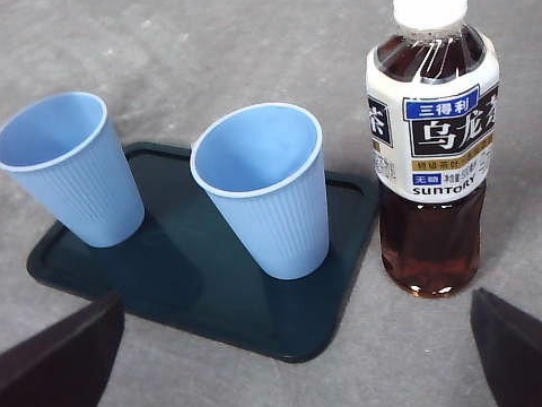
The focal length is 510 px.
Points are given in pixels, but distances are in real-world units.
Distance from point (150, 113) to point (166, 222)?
approx 6.4 inches
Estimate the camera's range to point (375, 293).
Maybe 13.6 inches.
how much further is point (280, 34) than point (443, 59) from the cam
Point (280, 34) sits 14.7 inches further back.
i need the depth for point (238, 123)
13.3 inches.
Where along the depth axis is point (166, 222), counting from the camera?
Looks like 16.9 inches.
